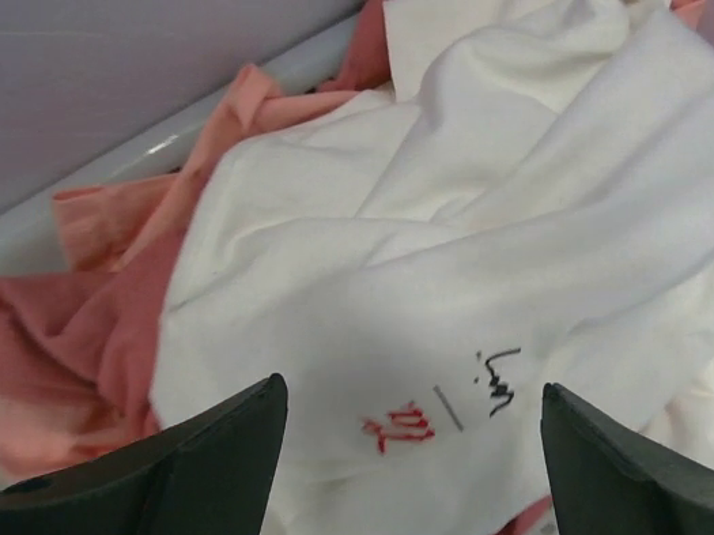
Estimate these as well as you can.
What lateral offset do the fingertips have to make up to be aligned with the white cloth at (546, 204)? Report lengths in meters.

right: 0.045

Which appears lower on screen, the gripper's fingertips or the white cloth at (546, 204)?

the gripper's fingertips

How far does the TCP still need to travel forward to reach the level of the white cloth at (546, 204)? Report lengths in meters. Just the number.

0.075

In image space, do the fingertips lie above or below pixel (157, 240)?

below

